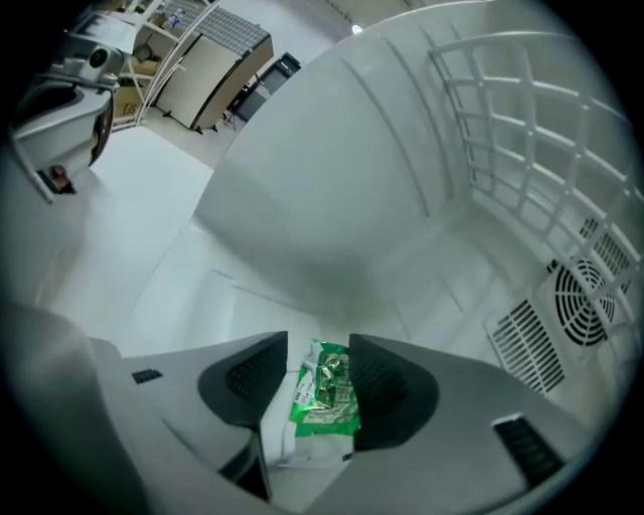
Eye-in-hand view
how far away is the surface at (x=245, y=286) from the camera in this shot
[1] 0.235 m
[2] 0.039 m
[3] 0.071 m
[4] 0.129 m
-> [4]
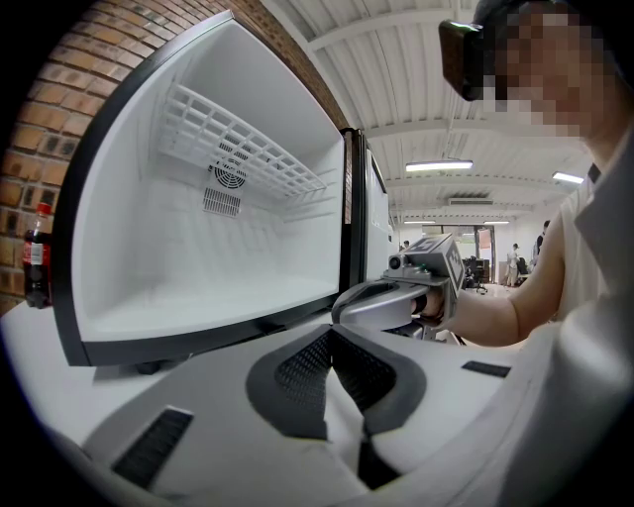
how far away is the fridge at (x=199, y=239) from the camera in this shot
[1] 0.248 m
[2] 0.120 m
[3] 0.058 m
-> [1]
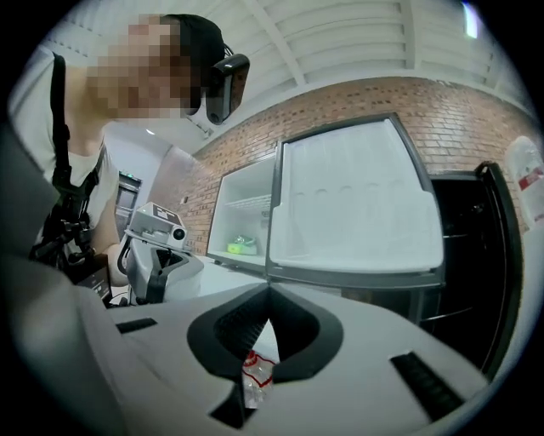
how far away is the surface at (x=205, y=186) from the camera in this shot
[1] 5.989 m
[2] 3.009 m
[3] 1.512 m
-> [3]
